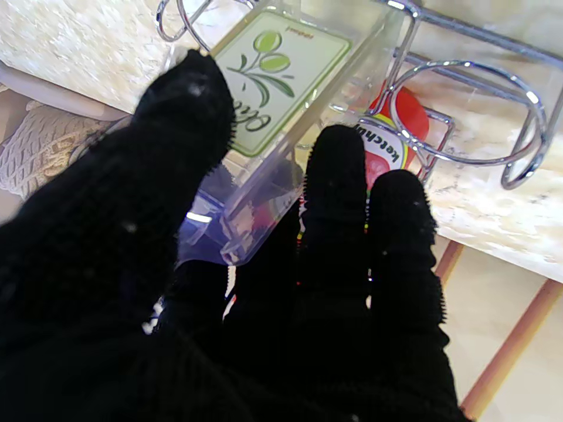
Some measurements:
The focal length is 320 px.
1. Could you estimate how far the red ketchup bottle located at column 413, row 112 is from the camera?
6.6 inches
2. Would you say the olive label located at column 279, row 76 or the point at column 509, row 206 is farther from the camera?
The point at column 509, row 206
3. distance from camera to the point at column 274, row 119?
4.2 inches
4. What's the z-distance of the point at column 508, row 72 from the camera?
5.5 inches
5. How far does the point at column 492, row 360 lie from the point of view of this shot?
9.9 inches
